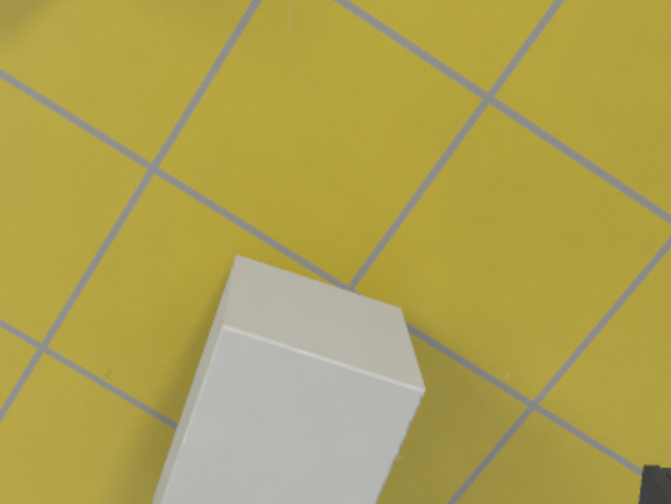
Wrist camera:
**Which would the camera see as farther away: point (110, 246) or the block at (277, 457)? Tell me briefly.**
Farther: point (110, 246)

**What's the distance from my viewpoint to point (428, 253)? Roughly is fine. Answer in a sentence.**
It's 16cm away.

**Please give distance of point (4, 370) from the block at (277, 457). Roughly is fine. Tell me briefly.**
Roughly 6cm in a straight line.

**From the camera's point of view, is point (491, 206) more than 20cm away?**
no

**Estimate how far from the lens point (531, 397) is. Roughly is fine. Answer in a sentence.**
That's 17cm.

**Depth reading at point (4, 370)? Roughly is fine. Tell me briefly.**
16cm or so.

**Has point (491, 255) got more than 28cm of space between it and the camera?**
no

